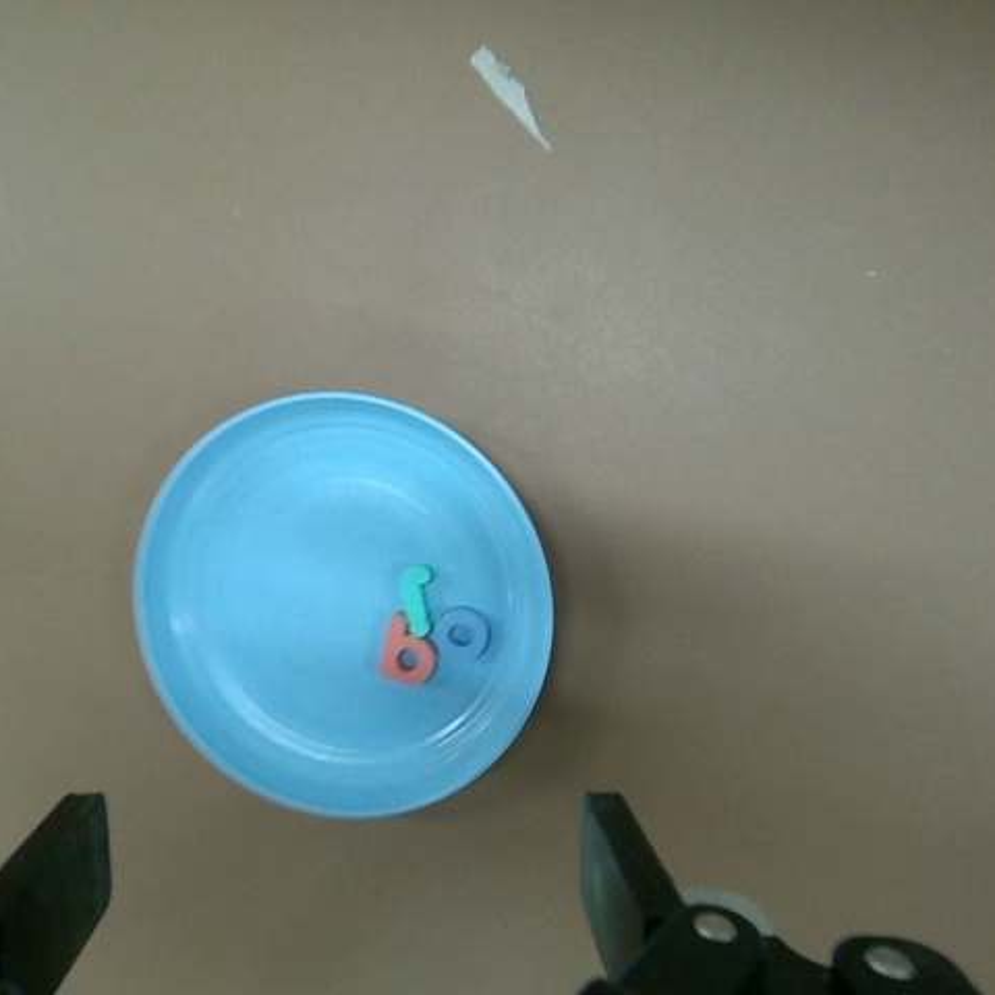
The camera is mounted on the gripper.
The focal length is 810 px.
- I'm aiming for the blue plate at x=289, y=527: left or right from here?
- left
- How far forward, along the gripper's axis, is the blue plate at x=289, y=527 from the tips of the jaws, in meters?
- 0.226 meters
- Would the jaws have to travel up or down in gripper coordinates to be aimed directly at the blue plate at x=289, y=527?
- up
